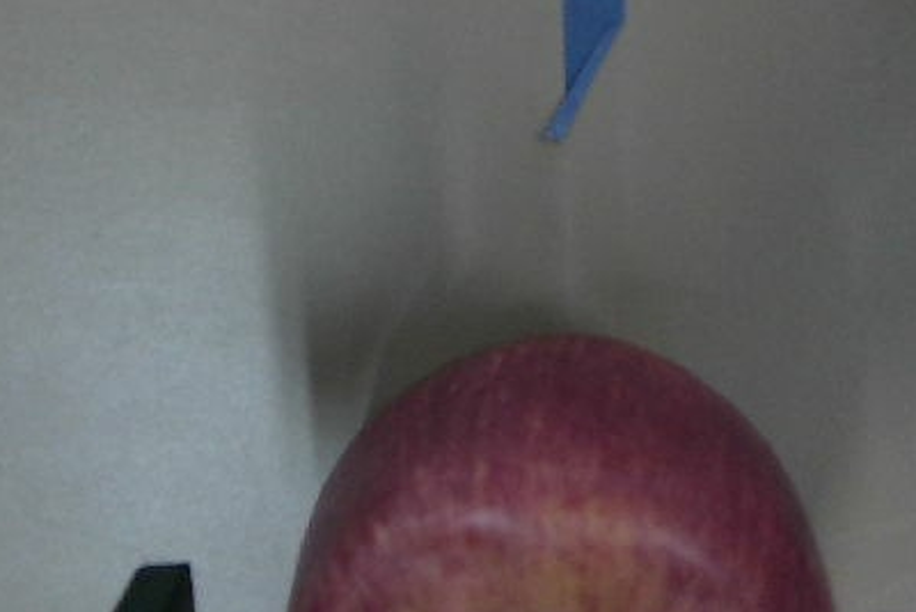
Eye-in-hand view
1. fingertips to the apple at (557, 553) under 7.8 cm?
yes
